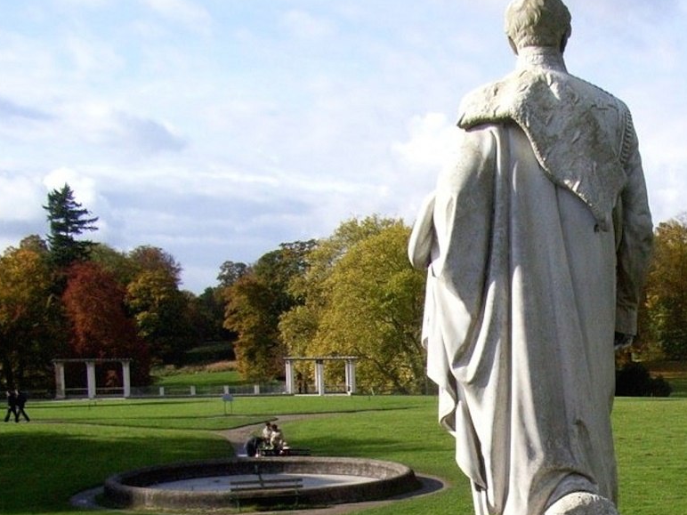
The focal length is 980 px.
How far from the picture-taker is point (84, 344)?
6748cm

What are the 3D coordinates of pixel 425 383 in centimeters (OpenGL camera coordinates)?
(451, -693, -5362)

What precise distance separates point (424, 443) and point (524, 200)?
70.7 ft

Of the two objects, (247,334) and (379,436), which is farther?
(247,334)

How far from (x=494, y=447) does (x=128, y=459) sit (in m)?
21.5

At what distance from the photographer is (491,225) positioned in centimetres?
412

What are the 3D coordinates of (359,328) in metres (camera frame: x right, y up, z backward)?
(0.87, -3.76, -51.71)

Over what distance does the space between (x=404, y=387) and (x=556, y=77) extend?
5132 centimetres

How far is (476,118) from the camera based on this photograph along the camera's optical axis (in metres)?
4.18

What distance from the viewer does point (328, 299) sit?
5813 cm

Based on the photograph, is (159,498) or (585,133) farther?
(159,498)

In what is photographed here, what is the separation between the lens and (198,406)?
4412 cm

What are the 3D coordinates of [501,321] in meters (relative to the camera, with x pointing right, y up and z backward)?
(0.65, -0.27, -4.04)

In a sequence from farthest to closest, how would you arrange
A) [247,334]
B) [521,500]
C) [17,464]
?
[247,334]
[17,464]
[521,500]

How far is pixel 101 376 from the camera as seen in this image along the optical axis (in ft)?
222

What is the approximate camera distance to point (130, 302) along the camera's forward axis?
79910mm

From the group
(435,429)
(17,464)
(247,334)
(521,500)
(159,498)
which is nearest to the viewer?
(521,500)

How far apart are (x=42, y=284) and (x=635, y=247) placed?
226 ft

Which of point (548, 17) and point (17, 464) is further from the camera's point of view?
point (17, 464)

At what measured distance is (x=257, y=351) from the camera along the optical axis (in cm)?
7466

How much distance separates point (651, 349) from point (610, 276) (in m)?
62.6

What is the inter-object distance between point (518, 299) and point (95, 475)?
19.3 m

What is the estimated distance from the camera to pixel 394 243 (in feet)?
173
